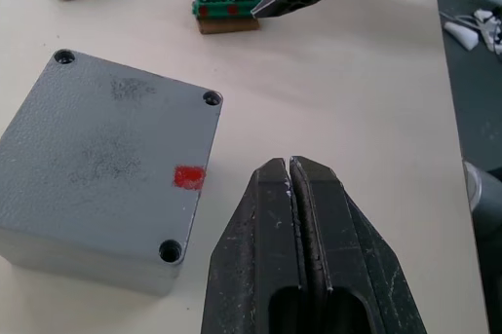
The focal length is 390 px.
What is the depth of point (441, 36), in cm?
32.4
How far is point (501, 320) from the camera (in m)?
0.280
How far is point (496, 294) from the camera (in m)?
0.293
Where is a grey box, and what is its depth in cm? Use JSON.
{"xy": [87, 188], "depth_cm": 12.7}
